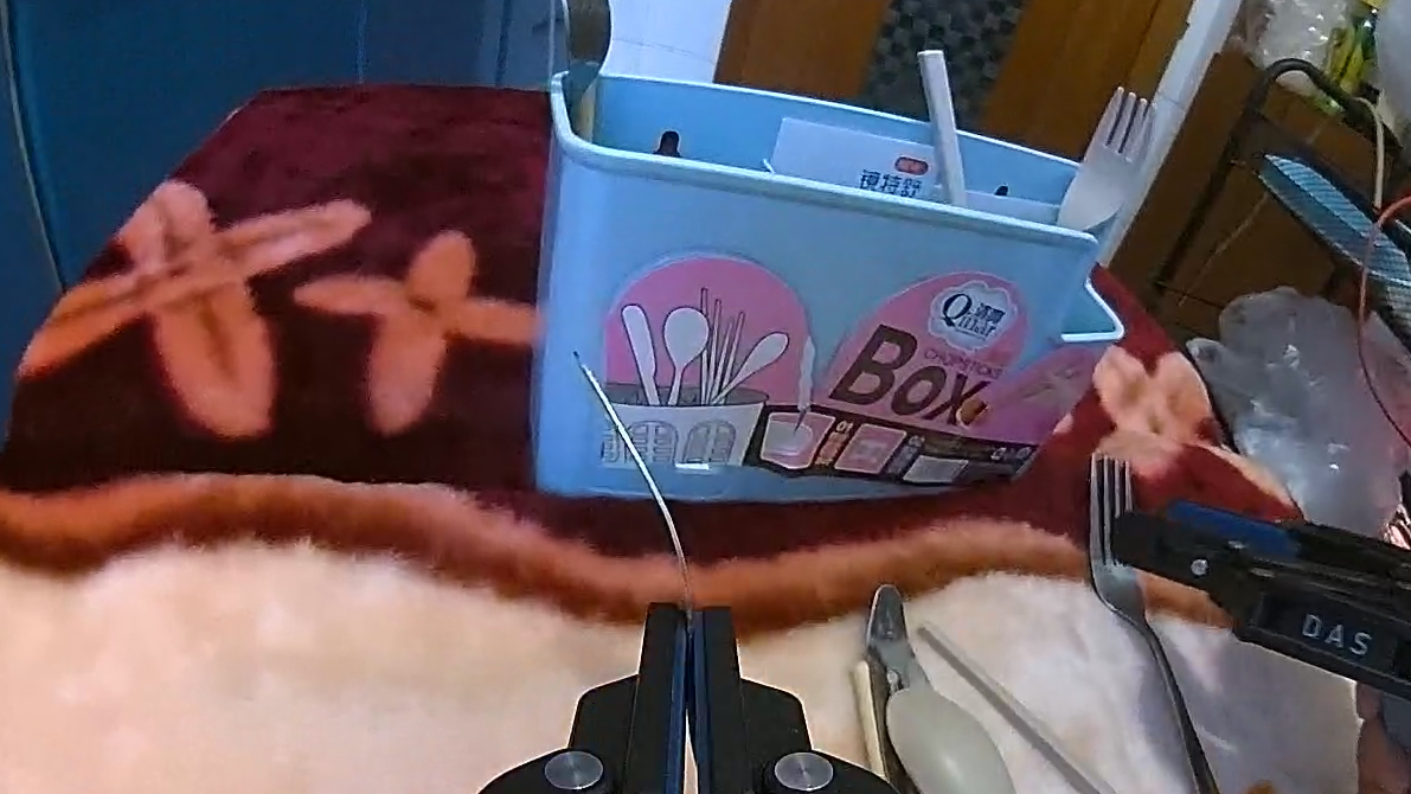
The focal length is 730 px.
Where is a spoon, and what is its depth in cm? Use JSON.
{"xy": [688, 326], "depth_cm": 17.5}
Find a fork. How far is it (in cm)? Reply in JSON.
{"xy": [1110, 486], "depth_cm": 24.7}
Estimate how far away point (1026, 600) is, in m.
0.216
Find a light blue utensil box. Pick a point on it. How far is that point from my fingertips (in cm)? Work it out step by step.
Where the fingertips would meet: pixel (695, 625), depth ≈ 13.1 cm
Light blue utensil box: pixel (781, 337), depth ≈ 18.0 cm
Forward = object depth - fingertip depth = 18.0 - 13.1 = 4.9 cm
Right of the fingertips ≈ 2.1 cm
Down from the fingertips ≈ -5.9 cm
Straight-line distance = √(forward² + right² + down²) = √(4.9² + 2.1² + (-5.9)²) = 8.0 cm
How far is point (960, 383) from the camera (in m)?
0.206
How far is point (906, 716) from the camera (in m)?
0.171
